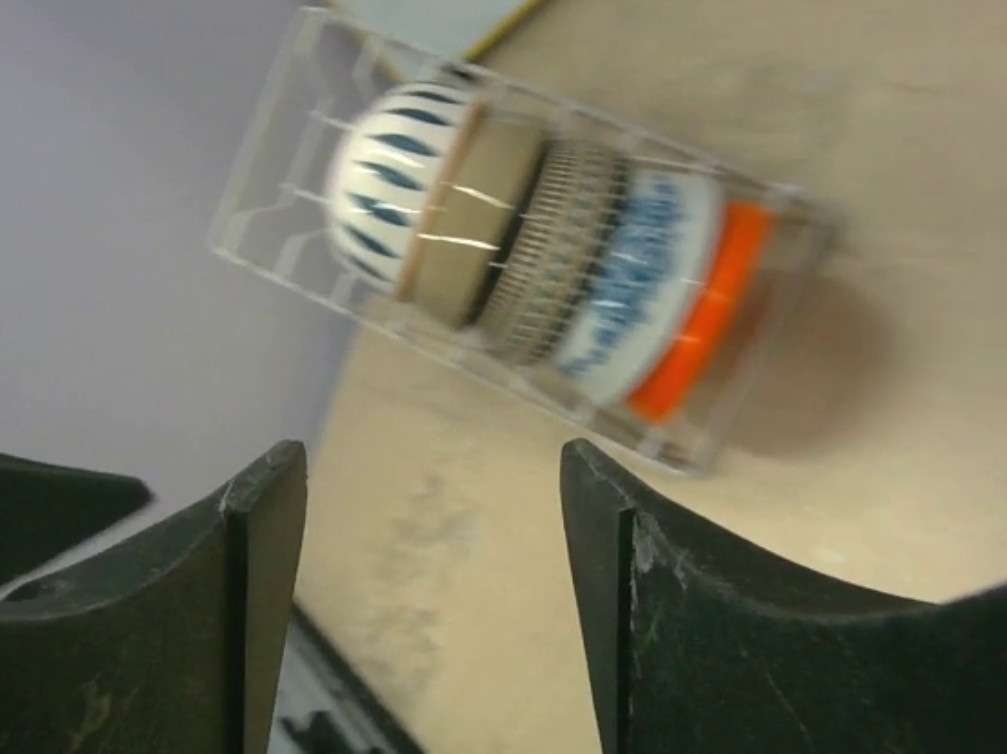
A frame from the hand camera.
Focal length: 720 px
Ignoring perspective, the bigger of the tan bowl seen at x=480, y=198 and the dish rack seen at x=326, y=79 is the dish rack.
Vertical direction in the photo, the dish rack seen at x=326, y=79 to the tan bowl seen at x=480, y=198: down.
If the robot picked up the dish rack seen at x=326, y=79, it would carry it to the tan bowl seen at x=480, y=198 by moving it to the right in the frame.
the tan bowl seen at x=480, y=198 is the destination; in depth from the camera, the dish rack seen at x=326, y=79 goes closer
